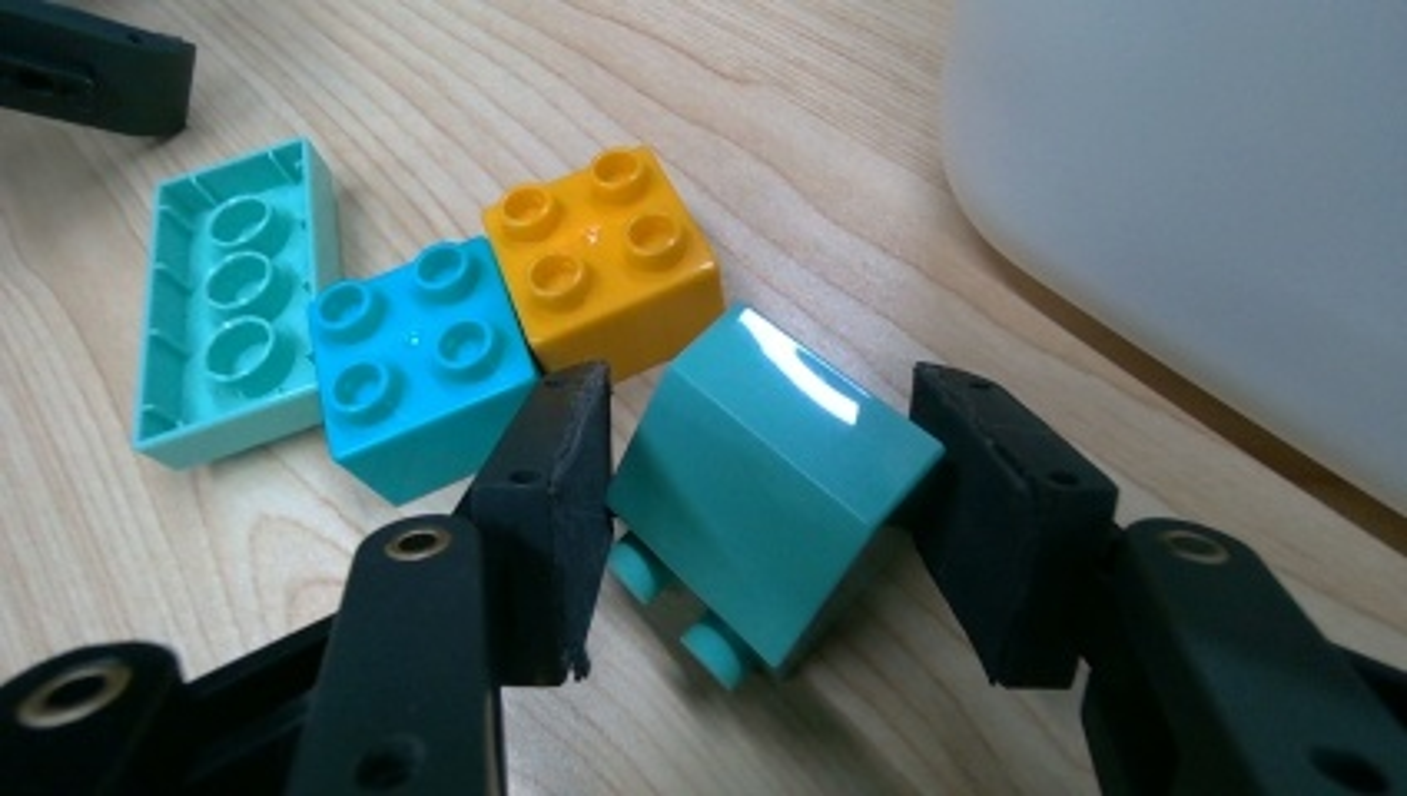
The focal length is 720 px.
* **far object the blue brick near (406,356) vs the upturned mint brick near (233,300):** upturned mint brick
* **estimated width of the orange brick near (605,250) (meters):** 0.031
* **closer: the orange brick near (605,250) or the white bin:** white bin
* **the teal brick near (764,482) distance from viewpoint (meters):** 0.077
